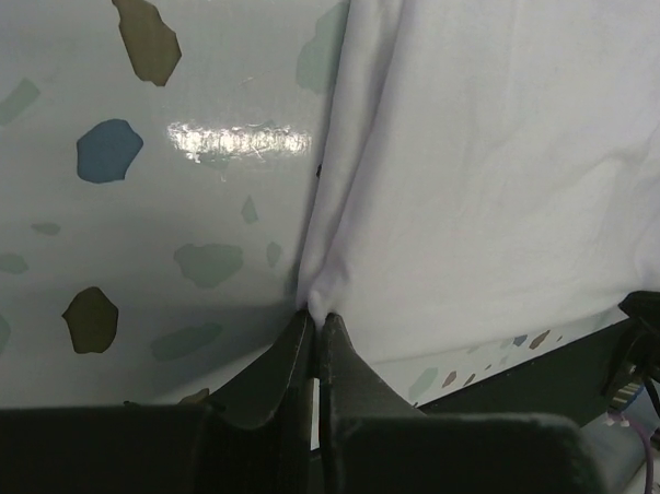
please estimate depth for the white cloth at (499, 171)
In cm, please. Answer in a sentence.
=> The camera's distance to the white cloth at (499, 171) comes out to 16.2 cm.
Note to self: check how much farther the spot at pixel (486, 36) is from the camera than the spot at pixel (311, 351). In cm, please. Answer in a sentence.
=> In this image, the spot at pixel (486, 36) is behind the spot at pixel (311, 351) by roughly 2.6 cm.
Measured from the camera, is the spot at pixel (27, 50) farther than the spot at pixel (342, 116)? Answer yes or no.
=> no
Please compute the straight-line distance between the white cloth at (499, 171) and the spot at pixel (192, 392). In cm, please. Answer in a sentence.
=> The segment joining the white cloth at (499, 171) and the spot at pixel (192, 392) has a length of 13.6 cm.
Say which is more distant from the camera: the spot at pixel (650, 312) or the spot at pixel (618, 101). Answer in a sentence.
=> Of the pair the spot at pixel (650, 312) and the spot at pixel (618, 101), the one farther out is the spot at pixel (650, 312).
